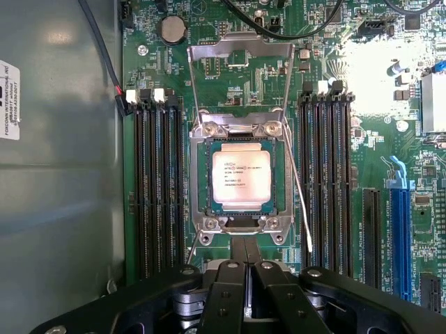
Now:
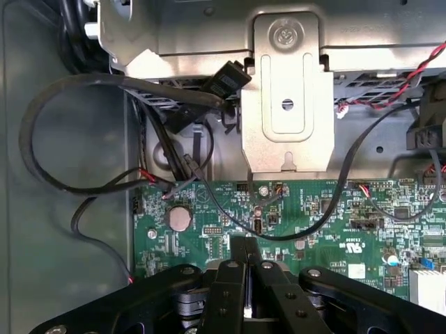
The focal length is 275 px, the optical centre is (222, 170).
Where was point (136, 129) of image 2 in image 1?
out of view
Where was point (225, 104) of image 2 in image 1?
out of view
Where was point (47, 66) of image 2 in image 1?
out of view
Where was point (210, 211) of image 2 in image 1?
[206, 24]
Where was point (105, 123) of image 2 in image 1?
out of view
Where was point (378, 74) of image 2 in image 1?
out of view
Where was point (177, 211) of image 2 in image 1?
[170, 20]
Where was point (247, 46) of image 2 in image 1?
out of view
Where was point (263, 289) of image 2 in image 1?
on the gripper
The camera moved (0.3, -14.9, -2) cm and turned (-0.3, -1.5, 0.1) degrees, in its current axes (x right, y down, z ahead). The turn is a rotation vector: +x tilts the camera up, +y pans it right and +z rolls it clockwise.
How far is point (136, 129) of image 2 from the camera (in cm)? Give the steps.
Same point in image 1: out of view, so can't triangulate
Depth ≈ 24.3 cm
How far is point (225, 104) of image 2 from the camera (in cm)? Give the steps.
Same point in image 1: out of view, so can't triangulate
Depth ≈ 15.6 cm
